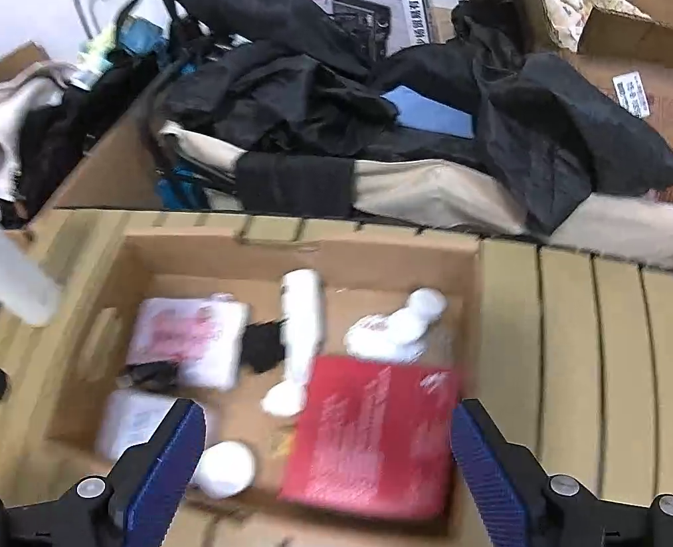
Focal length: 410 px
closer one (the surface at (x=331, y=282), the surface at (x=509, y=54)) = The surface at (x=331, y=282)
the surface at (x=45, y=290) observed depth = 38 cm
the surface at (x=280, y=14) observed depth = 53 cm
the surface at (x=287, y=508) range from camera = 26 cm
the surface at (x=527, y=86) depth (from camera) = 30 cm
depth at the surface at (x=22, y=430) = 32 cm
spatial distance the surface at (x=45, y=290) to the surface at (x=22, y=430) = 16 cm
